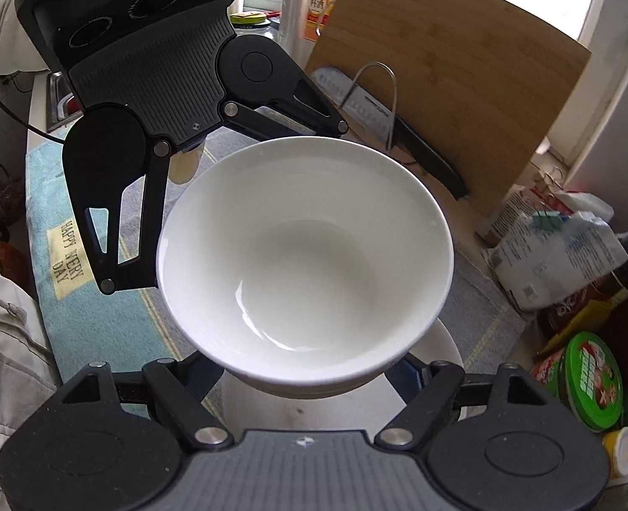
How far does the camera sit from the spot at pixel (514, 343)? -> About 274mm.
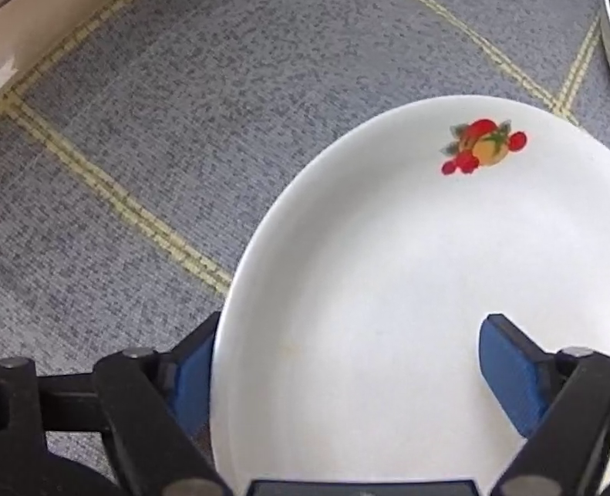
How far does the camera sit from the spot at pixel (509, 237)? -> About 176mm.
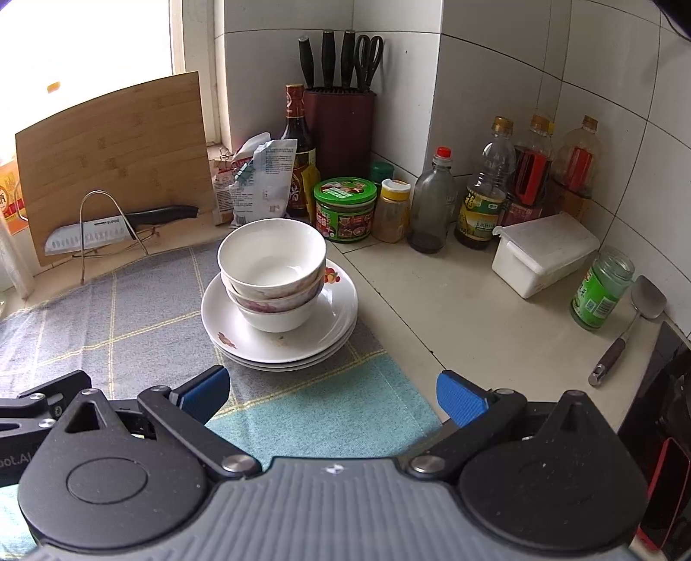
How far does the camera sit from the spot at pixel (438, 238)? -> About 498mm.
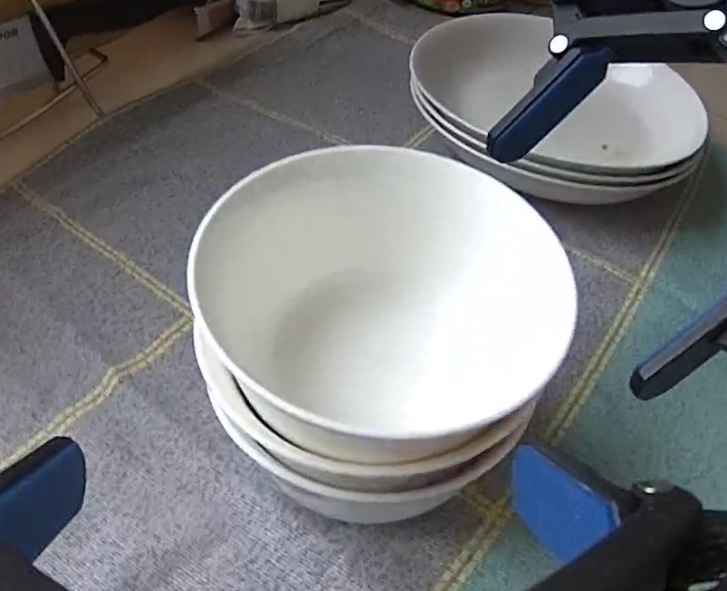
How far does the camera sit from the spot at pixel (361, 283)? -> About 237mm.
